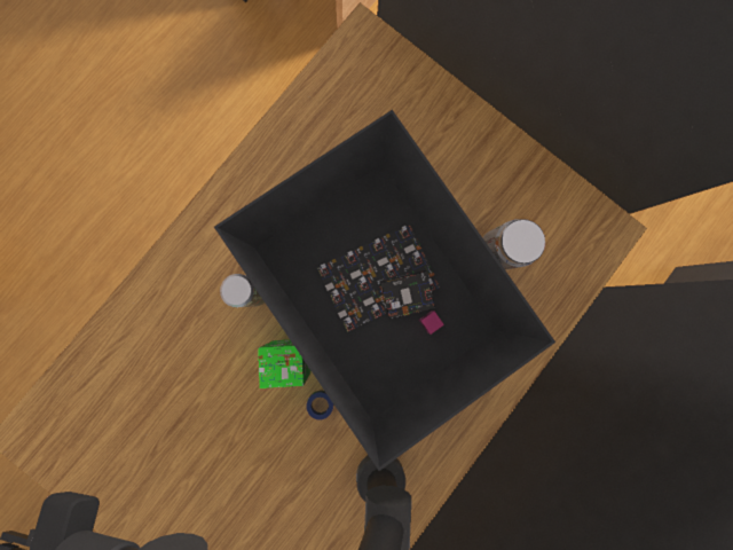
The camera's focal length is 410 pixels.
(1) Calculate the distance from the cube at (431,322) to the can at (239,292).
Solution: It's about 34.1 cm.
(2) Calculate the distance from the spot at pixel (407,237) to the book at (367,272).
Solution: It's about 10.1 cm.
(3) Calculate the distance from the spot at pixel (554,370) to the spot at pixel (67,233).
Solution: It's about 190.0 cm.
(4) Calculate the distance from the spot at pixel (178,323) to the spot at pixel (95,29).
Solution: It's about 171.7 cm.
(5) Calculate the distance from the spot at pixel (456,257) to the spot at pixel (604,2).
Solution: It's about 42.7 cm.
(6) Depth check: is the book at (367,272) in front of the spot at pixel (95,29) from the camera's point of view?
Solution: yes
